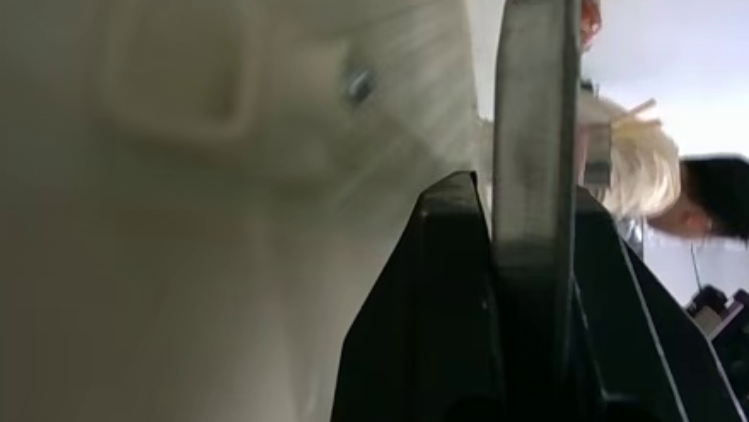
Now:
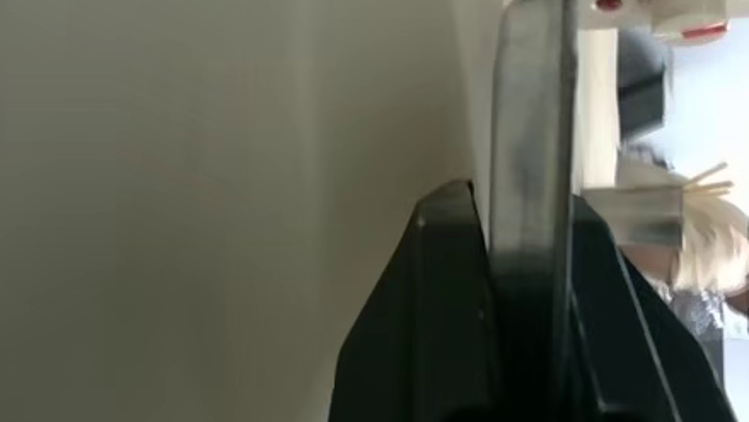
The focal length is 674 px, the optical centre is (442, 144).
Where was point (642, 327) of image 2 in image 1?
on the gripper
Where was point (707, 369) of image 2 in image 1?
on the gripper
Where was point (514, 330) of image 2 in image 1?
on the gripper
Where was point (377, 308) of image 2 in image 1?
on the gripper
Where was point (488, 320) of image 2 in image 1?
on the gripper
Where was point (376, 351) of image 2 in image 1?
on the gripper
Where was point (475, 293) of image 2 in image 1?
on the gripper
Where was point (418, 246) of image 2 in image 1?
on the gripper
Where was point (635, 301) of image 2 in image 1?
on the gripper
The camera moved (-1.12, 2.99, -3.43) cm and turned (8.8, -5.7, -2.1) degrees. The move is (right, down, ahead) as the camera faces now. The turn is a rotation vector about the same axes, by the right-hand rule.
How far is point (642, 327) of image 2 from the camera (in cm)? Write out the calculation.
Same point in image 1: it moves with the camera, so can't triangulate
Depth ≈ 6.2 cm
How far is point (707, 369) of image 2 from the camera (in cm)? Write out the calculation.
Same point in image 1: it moves with the camera, so can't triangulate
Depth ≈ 6.2 cm
